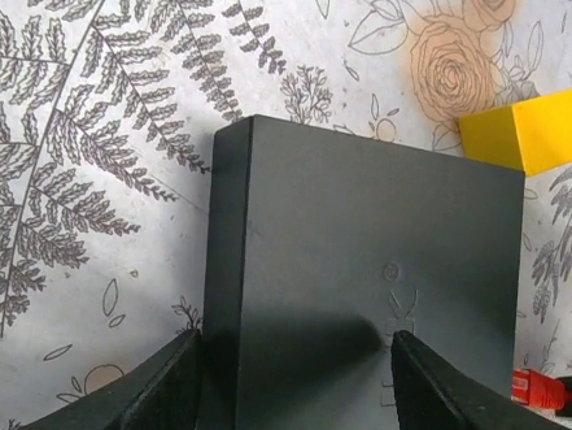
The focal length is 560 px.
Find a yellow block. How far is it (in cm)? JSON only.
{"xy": [533, 135], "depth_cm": 18.6}
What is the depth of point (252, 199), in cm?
13.2
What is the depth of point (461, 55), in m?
0.20
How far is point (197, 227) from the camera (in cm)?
15.2
